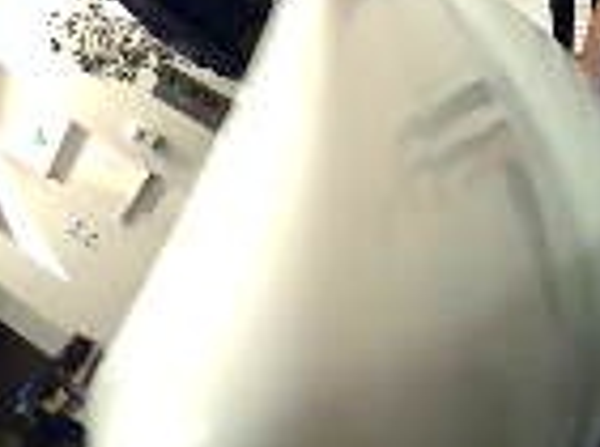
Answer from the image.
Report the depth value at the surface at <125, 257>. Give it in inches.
132.8 inches.
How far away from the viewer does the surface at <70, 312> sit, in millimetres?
2479 millimetres.
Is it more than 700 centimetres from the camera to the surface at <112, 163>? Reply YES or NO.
NO.
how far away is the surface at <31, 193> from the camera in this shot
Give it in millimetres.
3116 millimetres.
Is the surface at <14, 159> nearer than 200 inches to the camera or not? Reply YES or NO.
YES.
